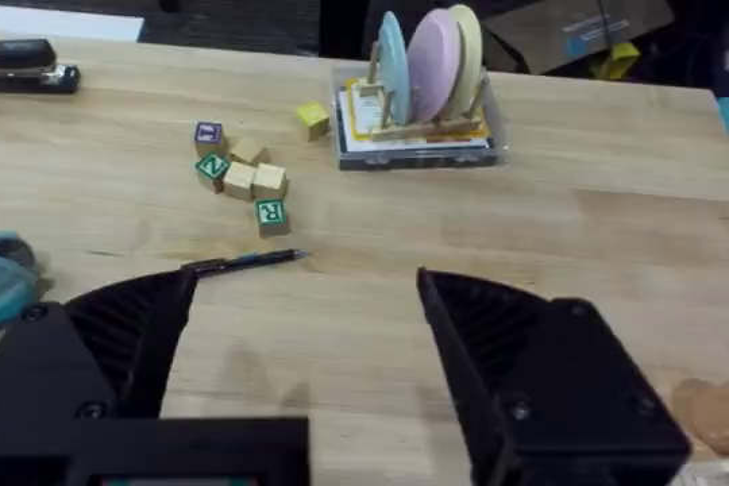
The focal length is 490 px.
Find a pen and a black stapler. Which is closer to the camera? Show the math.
Pen: at (220, 265), depth ≈ 51.8 cm
Black stapler: at (4, 66), depth ≈ 59.8 cm
Depths: 51.8 < 59.8
Closer: pen
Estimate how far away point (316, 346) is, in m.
0.488
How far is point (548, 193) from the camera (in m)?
0.576
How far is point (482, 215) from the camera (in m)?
0.561
